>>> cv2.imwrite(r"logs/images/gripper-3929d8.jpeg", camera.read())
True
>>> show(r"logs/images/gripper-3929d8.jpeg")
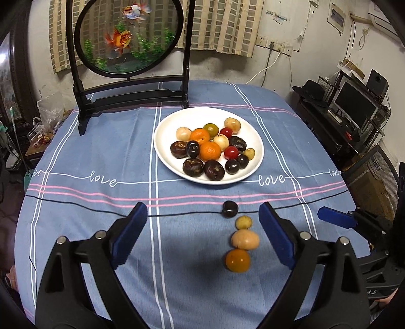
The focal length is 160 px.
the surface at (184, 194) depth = 0.29m
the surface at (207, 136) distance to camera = 0.34m
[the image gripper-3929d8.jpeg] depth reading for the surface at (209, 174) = 0.29m
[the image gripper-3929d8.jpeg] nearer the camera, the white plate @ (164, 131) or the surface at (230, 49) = the white plate @ (164, 131)
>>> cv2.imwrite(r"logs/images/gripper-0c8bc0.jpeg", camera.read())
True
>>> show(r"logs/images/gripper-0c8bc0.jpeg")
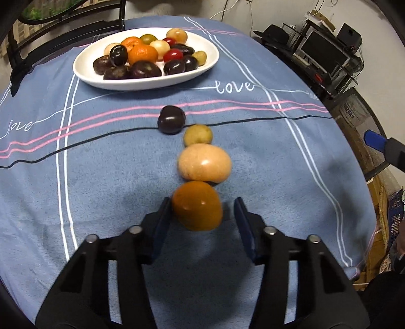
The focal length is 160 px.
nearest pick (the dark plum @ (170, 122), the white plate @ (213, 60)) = the dark plum
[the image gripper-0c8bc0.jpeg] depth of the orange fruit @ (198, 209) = 0.10m
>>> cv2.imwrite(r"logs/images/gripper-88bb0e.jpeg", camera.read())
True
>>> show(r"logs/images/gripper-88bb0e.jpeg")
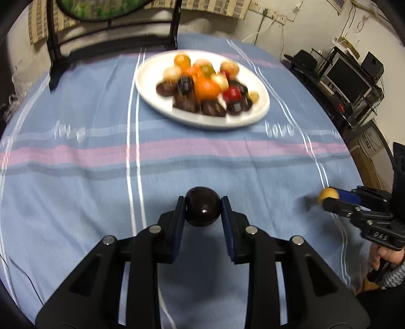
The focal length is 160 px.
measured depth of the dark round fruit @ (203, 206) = 0.11m
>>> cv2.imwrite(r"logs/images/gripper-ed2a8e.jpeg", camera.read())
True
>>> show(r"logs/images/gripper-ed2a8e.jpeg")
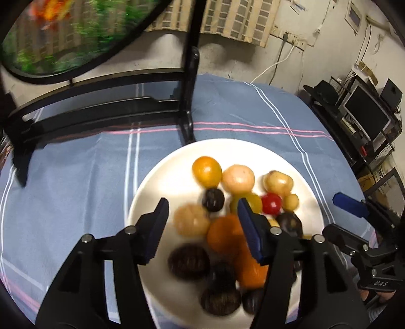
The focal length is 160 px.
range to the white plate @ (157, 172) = 0.18m
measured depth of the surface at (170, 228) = 0.16m
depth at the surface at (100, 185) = 0.18m
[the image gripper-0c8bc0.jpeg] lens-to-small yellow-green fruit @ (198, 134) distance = 0.14m
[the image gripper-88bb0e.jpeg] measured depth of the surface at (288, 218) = 0.18m
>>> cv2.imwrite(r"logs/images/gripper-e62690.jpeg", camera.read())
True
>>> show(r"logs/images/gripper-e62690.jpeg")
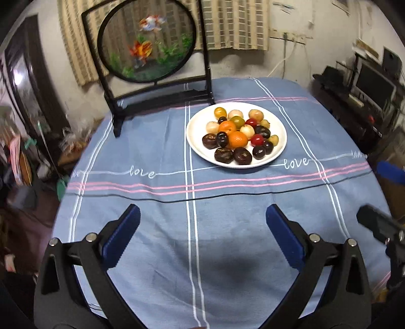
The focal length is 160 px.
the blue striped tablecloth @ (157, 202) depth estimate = 0.30m
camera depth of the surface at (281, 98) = 0.49m
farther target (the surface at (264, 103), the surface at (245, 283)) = the surface at (264, 103)
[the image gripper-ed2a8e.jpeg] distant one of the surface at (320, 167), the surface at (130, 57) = the surface at (130, 57)
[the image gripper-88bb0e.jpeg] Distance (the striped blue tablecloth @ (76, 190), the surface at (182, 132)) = 0.17m
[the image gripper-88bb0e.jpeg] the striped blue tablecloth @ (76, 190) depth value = 0.14m
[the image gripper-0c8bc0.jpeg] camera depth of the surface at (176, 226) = 0.12m
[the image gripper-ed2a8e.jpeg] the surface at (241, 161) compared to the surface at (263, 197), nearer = the surface at (263, 197)
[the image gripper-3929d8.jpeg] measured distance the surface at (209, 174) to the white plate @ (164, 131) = 0.16m
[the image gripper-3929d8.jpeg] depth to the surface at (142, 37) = 0.29m
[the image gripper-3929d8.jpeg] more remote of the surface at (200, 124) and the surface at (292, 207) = the surface at (200, 124)
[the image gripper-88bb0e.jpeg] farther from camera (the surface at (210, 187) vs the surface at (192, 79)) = the surface at (192, 79)
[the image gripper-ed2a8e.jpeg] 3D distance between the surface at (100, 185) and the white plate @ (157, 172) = 0.09m
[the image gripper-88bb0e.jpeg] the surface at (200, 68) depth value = 0.25m
